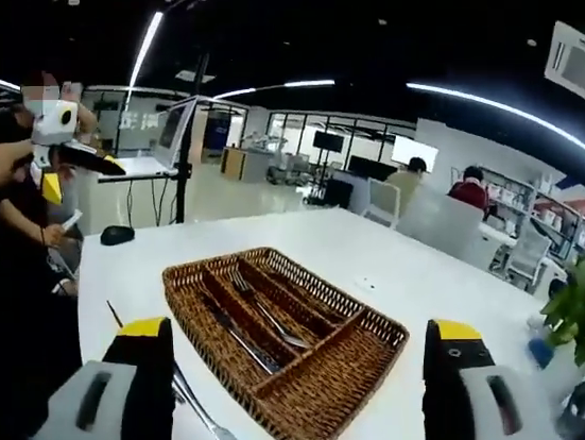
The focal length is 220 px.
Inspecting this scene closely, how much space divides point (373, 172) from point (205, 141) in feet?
13.909

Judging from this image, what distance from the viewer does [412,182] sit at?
6.389 feet

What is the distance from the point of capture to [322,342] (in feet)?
0.869

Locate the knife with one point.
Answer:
(216, 427)

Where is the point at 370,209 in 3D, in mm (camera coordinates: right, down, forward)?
(809, -108, 2249)

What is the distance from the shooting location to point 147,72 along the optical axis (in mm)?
3635

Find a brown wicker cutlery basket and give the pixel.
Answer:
(360, 395)

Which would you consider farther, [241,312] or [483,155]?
[483,155]

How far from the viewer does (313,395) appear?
21.9cm

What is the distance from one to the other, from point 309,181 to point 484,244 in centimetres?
401.8

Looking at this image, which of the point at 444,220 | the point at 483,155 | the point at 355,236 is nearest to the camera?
the point at 355,236

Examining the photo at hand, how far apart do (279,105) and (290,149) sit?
49.74 inches

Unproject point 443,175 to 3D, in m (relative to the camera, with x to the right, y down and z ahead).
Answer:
(2.912, -0.868, 3.580)

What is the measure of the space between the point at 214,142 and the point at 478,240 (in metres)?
5.923

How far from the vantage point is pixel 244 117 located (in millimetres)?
5291

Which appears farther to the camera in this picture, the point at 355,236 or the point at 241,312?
the point at 355,236

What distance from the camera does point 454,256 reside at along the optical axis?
0.842 m

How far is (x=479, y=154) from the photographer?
2996mm

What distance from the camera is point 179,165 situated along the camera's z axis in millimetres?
745
